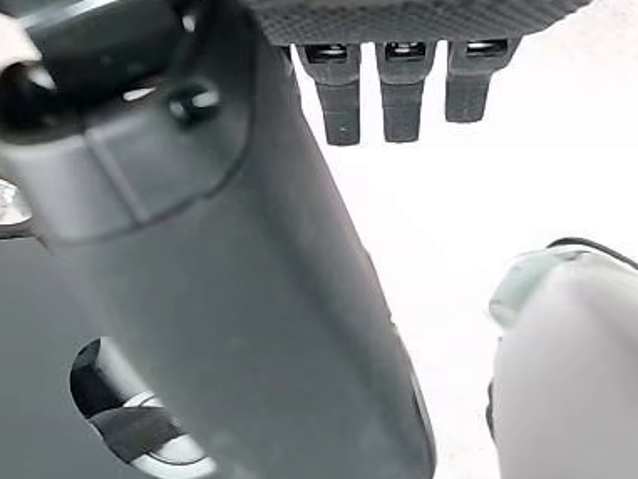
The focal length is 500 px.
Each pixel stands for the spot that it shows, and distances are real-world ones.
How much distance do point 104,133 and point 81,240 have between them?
1.1cm

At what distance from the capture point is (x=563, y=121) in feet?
1.453

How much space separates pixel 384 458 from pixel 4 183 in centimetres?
97.9

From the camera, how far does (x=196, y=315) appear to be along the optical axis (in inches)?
2.22

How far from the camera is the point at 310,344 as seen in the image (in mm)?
62

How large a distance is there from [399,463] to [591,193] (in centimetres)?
43.7

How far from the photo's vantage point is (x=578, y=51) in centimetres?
43.1

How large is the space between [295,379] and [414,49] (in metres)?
0.092

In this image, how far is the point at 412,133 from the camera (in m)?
0.170

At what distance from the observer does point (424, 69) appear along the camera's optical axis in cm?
13.4

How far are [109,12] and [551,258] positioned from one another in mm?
258

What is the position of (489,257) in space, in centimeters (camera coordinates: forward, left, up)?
(48.8, -16.6, -1.6)

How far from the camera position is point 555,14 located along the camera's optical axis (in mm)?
75

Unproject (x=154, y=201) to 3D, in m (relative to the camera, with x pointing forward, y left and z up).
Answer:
(0.049, 0.016, 0.004)

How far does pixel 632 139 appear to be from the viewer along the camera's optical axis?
41.8 centimetres

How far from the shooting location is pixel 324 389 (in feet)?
0.213

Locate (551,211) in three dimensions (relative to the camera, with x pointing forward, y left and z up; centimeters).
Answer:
(45.5, -21.3, 2.6)
